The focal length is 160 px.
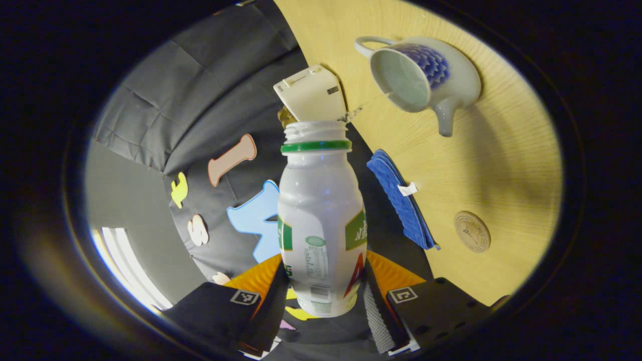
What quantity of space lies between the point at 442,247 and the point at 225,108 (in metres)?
0.919

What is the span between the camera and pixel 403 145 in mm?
297

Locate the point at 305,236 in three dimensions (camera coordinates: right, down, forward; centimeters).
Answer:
(-0.8, 3.2, 7.9)

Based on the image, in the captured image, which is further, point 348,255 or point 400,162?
point 400,162

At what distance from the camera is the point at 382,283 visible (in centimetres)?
7.6

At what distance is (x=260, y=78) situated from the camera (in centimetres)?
41.2

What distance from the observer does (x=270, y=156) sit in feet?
1.963

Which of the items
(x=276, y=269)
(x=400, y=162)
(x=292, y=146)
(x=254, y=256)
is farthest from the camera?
(x=254, y=256)

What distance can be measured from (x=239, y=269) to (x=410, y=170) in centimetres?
90.9

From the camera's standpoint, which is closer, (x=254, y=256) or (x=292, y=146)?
(x=292, y=146)

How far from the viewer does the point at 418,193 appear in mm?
343

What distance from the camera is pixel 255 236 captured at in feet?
2.017

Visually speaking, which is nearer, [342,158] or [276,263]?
[342,158]

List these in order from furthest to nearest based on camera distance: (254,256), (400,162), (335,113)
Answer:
1. (254,256)
2. (335,113)
3. (400,162)

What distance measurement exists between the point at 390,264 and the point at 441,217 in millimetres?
274

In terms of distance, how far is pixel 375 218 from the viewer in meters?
0.534

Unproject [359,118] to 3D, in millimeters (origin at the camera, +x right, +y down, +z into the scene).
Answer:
(114, -226, 444)

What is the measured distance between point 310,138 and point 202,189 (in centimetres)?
90.7

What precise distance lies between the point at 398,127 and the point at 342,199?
266 mm

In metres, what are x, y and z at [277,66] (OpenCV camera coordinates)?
(-0.153, -0.456, 0.397)

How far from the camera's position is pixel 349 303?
0.105 metres

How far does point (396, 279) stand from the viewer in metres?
0.077

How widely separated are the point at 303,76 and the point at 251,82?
0.791 feet
